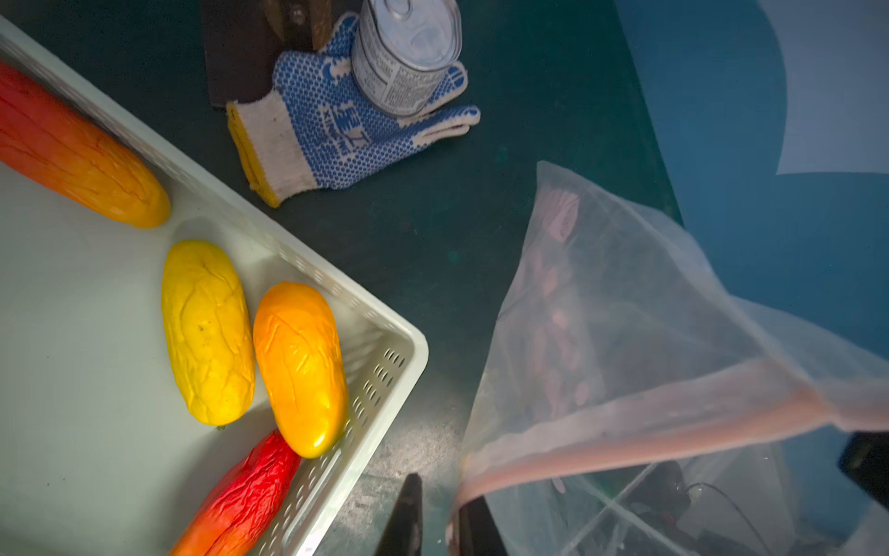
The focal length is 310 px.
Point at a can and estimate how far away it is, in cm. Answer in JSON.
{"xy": [410, 53], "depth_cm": 21.9}
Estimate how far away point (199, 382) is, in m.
0.198
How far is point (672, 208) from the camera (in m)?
0.418
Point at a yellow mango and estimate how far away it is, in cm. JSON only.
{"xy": [206, 332], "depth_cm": 20.0}
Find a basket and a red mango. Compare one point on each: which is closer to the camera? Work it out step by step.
Basket: at (385, 367), depth ≈ 24.6 cm
Red mango: at (245, 495), depth ≈ 20.6 cm
Comparison: 20.6 < 24.6
Closer: red mango
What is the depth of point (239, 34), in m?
0.239
